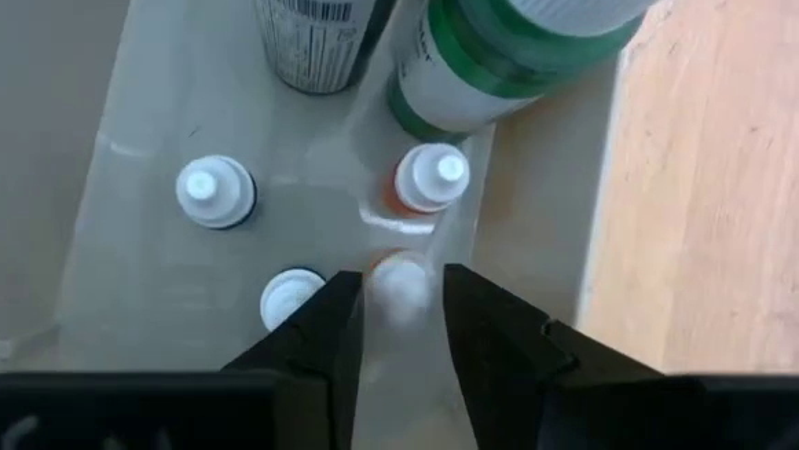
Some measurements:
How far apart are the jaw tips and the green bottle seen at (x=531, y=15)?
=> The green bottle seen at (x=531, y=15) is 65 mm away.
